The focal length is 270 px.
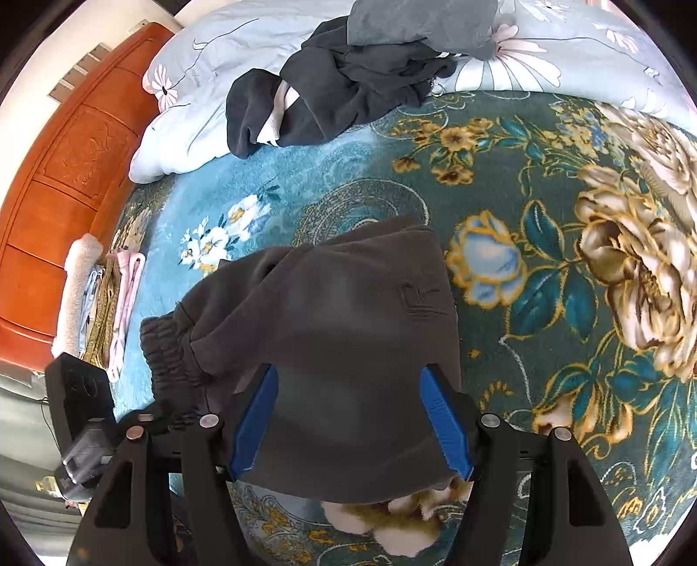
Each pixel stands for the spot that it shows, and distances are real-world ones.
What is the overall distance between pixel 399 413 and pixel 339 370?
0.146 feet

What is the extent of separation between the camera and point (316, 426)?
14.7cm

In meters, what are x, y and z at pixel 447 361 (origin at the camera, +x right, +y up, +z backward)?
(0.063, -0.040, -0.158)

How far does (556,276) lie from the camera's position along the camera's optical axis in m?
0.162

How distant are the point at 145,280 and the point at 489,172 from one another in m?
0.625

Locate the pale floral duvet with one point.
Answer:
(523,65)

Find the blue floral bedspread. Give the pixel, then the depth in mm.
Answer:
(305,174), 308 mm

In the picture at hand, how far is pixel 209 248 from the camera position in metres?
0.359

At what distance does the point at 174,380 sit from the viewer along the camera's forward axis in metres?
0.152

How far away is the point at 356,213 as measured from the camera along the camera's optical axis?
25.9cm

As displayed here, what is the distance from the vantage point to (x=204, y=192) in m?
0.430

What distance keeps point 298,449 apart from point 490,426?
0.117m

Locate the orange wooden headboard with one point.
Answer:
(57, 174)

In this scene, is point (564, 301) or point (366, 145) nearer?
point (564, 301)

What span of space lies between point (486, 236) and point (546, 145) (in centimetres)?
14.0

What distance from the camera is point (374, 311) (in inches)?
6.57

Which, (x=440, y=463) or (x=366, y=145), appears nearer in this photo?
(x=440, y=463)

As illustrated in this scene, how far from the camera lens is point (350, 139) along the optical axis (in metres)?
0.294

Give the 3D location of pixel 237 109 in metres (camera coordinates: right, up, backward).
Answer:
(-0.167, 0.286, -0.305)
